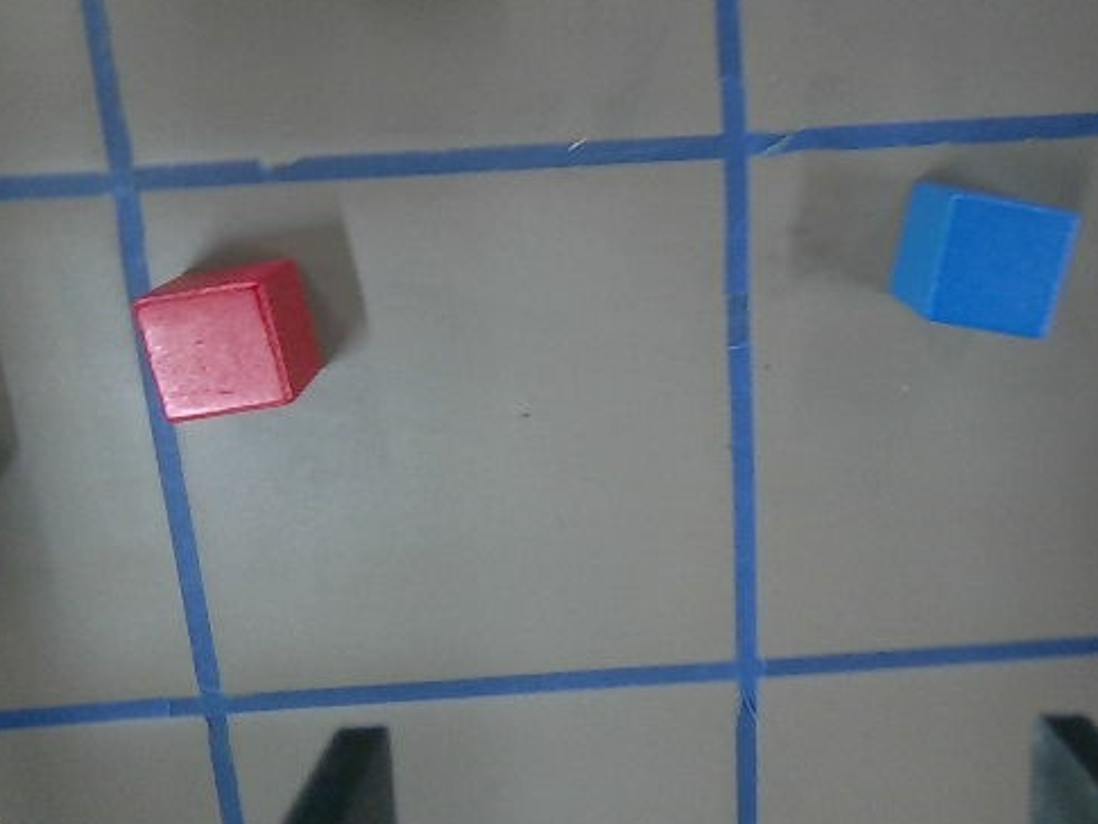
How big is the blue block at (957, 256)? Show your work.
True size ≈ 6.6 cm
Edge pixels: (899, 245), (1063, 278)
Size in the image = sqrt((1063 - 899)^2 + (278 - 245)^2) = 167 px
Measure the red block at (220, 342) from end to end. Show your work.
True size ≈ 6.3 cm
Edge pixels: (150, 360), (310, 320)
Size in the image = sqrt((310 - 150)^2 + (360 - 320)^2) = 165 px
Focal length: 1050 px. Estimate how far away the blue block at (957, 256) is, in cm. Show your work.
Depth = focal length * true size / size in the image = 1050 * 6.6 / 167 = 41.5 cm
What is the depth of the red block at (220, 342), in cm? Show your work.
Depth = focal length * true size / size in the image = 1050 * 6.3 / 165 = 40.1 cm
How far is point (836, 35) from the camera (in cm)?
42.2
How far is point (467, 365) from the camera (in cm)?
45.1
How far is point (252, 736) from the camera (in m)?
0.492
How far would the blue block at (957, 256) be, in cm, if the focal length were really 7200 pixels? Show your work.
Depth = focal length * true size / size in the image = 7200 * 6.6 / 167 = 284.6 cm
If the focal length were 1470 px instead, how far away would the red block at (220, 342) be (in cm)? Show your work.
Depth = focal length * true size / size in the image = 1470 * 6.3 / 165 = 56.1 cm
